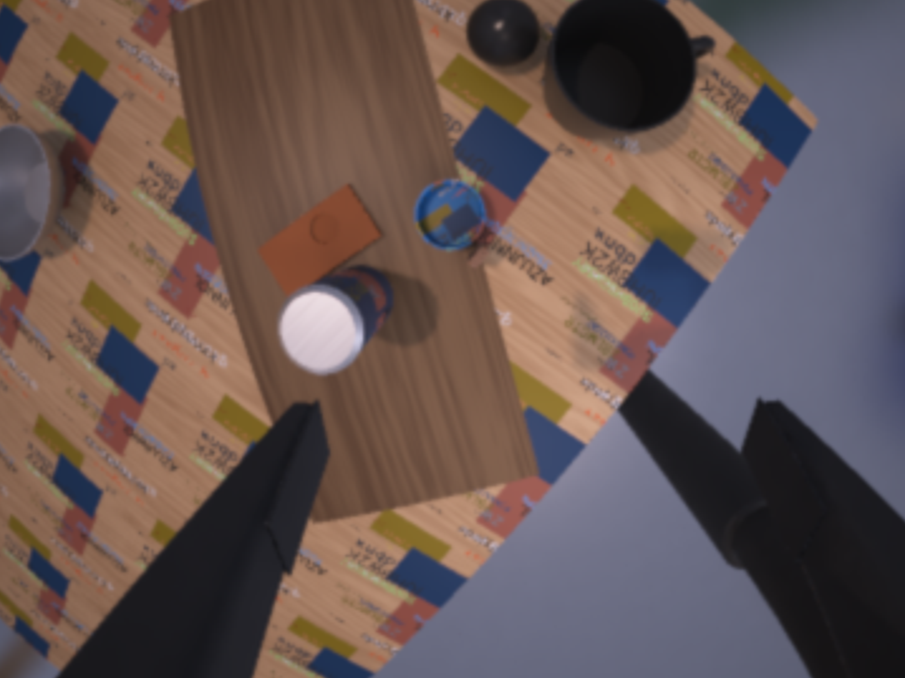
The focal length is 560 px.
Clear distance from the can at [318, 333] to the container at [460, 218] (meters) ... 0.045 m
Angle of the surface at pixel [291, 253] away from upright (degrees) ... 90 degrees
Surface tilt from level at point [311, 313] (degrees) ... 0 degrees
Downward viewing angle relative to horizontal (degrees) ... 77 degrees
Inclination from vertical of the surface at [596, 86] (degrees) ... 90 degrees
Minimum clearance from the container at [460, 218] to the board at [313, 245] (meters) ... 0.031 m
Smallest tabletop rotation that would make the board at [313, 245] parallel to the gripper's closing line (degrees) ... 33 degrees
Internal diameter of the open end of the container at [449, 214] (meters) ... 0.048 m
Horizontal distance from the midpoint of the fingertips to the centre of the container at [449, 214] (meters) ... 0.050 m
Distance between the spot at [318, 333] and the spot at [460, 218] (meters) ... 0.163 m
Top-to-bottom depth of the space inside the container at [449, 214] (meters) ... 0.021 m
